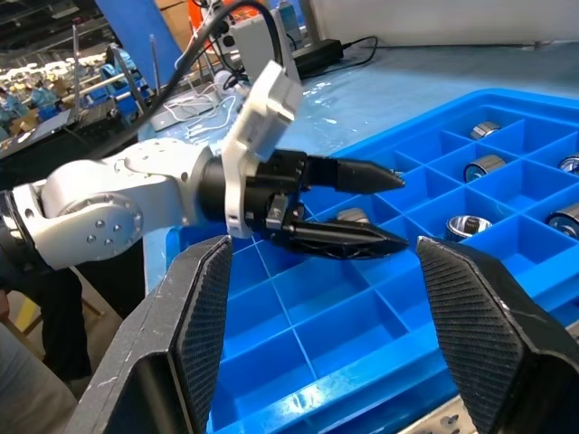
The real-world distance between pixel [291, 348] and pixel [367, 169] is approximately 5.5 inches.
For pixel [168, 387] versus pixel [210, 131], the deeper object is pixel [210, 131].
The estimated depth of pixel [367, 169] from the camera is 10.5 inches.
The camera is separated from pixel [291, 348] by 8.4 inches.
